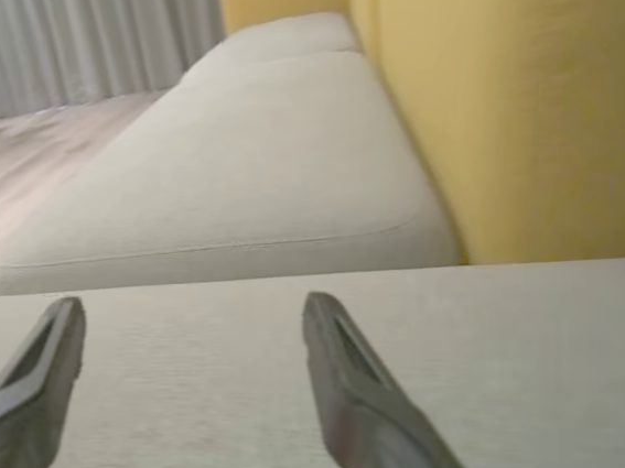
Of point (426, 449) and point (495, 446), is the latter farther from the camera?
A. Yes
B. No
A.
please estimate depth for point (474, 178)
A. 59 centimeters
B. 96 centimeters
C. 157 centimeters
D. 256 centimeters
A.
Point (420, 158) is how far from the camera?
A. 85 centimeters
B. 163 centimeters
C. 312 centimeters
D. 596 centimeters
A.
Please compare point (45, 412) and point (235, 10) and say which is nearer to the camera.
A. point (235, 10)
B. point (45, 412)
B.
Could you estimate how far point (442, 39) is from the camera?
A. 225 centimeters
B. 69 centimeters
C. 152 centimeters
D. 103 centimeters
B.
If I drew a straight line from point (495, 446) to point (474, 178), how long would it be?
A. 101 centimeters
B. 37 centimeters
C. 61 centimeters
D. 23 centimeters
B.
